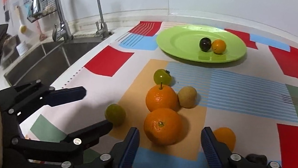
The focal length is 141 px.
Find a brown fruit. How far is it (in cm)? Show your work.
Location: (187, 97)
Edges: (185, 108), (188, 86)
Size in the image = sqrt((188 - 185)^2 + (108 - 86)^2) = 22 px
Actual size ≈ 2.9 cm
Depth = focal length * actual size / size in the image = 141 * 2.9 / 22 = 18.6 cm
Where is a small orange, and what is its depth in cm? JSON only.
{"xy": [225, 137], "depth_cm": 12.7}
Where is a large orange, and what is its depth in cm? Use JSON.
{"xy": [163, 126], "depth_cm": 13.4}
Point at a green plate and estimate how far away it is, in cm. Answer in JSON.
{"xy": [179, 41], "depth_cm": 33.5}
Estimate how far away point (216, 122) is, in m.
0.171
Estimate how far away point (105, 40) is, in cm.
39.7
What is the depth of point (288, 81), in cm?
22.8
